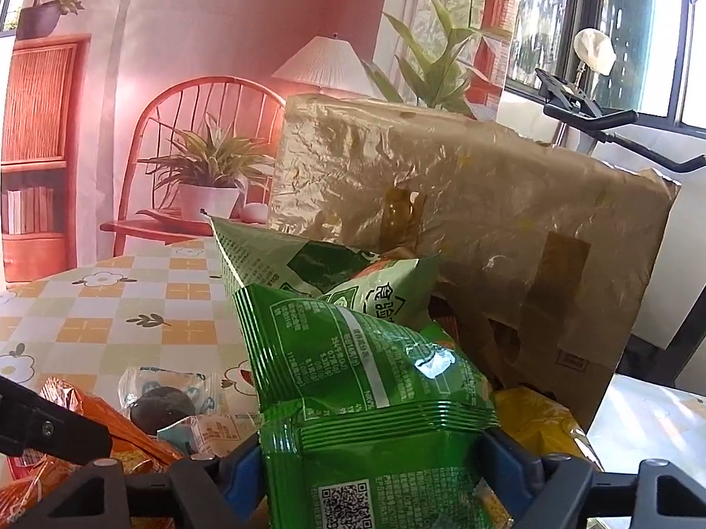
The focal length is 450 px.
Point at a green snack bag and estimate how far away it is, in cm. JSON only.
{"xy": [373, 416], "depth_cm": 11.4}
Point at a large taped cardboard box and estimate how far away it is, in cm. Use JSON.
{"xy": [546, 240], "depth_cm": 25.8}
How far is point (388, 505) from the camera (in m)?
0.107
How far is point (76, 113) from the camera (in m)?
0.709
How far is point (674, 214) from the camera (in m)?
1.116
